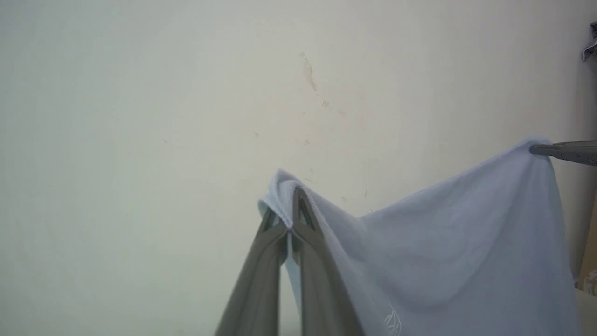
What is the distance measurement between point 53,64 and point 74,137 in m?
0.16

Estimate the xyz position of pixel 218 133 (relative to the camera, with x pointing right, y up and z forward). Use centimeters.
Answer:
(-17.8, 6.5, 52.1)

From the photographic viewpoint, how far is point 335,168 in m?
0.57

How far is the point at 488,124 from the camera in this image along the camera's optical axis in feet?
2.12

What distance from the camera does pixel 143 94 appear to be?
0.48 meters

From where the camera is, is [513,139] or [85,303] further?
[513,139]

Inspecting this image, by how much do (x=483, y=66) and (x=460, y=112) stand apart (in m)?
0.15

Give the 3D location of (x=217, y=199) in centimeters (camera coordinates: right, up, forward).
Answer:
(-18.4, -8.5, 53.2)

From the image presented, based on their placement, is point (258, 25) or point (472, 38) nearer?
point (258, 25)

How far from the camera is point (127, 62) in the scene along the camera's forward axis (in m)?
0.47

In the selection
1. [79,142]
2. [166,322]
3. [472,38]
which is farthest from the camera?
[472,38]

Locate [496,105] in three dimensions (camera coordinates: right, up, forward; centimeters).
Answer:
(57.7, 16.4, 64.6)

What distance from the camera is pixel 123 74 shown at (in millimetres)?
474

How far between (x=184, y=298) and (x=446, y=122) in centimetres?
80.8

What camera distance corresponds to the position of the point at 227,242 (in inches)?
21.48

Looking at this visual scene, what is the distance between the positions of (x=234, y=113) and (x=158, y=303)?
1.593ft

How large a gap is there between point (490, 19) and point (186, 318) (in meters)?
1.13

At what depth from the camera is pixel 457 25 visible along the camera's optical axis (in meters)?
0.60

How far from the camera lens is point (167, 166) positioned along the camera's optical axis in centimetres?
50.8

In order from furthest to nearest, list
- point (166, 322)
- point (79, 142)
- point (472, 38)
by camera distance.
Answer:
point (472, 38), point (166, 322), point (79, 142)

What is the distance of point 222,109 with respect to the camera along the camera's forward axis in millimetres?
519

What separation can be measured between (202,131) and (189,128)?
2.8cm
